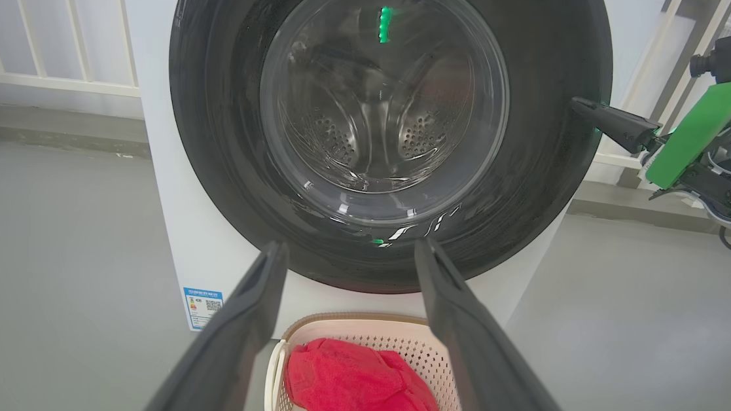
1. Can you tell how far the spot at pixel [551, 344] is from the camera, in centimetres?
72.4cm.
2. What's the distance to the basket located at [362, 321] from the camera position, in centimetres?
54.3cm.
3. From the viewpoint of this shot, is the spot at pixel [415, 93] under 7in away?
No.
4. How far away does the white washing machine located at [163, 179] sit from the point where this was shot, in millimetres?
447mm.
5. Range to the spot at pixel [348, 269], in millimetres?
477mm.
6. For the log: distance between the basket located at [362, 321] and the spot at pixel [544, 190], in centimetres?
34.9cm.
